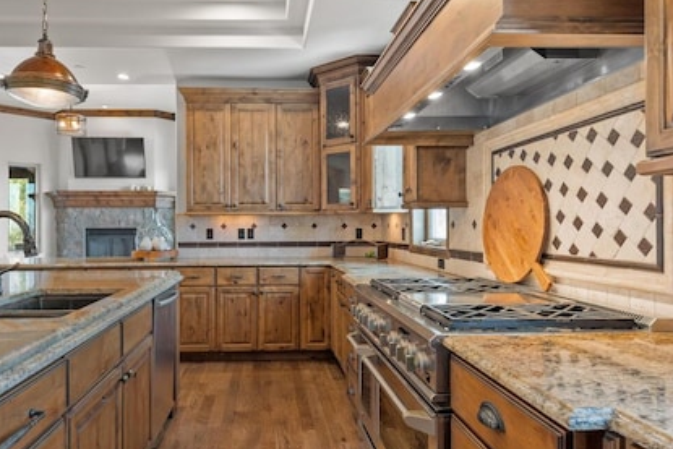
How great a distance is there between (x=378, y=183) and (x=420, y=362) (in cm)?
281

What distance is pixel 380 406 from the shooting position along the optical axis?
7.67 ft

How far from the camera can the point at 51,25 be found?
3809 mm

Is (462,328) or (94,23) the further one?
(94,23)

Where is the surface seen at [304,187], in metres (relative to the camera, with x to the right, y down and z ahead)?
(-0.32, -0.35, 4.84)

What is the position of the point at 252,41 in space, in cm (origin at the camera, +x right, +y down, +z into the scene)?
(-67, -145, 402)

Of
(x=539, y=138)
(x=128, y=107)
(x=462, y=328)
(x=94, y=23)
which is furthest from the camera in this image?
(x=128, y=107)

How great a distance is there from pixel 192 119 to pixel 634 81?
3746 millimetres

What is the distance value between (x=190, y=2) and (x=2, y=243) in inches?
222

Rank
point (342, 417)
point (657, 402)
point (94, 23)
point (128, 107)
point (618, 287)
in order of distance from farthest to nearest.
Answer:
point (128, 107) → point (94, 23) → point (342, 417) → point (618, 287) → point (657, 402)

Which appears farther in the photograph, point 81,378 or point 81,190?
point 81,190

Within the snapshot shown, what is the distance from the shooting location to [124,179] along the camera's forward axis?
325 inches

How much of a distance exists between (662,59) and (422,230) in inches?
110

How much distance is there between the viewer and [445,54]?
68.7 inches

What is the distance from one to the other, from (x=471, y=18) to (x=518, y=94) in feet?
3.62

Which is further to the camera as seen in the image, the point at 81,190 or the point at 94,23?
the point at 81,190

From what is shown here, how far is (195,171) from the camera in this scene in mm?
4701

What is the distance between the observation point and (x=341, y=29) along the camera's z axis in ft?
12.5

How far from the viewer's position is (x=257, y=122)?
4.78 meters

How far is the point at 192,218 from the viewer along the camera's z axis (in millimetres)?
5032

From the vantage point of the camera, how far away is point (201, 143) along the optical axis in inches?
186

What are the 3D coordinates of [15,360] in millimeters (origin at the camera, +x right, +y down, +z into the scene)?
(-704, 299, 1070)

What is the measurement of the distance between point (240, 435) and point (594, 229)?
6.92ft
